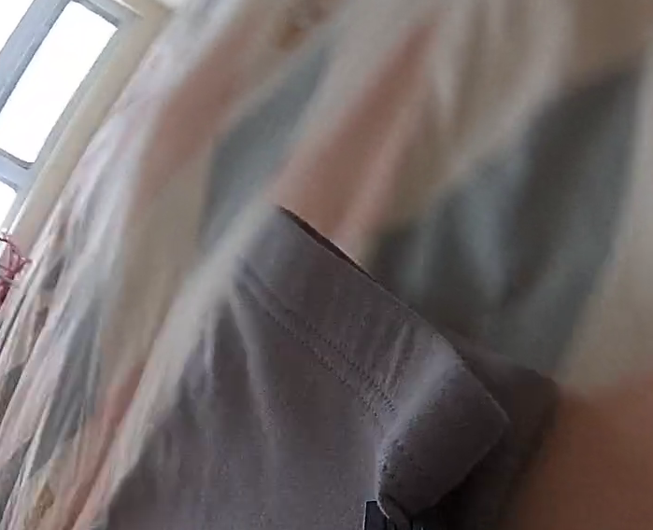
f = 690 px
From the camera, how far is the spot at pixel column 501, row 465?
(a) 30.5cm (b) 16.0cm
(b)
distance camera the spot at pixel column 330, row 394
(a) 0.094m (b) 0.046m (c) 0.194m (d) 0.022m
(c)
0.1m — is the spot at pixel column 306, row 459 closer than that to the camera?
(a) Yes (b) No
(b)
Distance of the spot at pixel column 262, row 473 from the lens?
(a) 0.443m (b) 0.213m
(b)
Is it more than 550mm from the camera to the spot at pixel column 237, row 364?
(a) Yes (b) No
(b)
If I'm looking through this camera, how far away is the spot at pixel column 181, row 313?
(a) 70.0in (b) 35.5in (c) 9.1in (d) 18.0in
(d)
